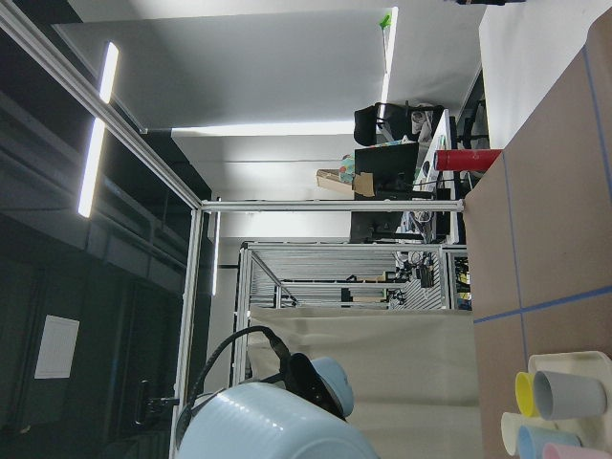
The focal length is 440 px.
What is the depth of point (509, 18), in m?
1.337
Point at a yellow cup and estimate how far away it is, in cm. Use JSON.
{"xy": [523, 382], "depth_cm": 78.8}
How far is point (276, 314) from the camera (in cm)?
202.7
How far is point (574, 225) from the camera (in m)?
0.765
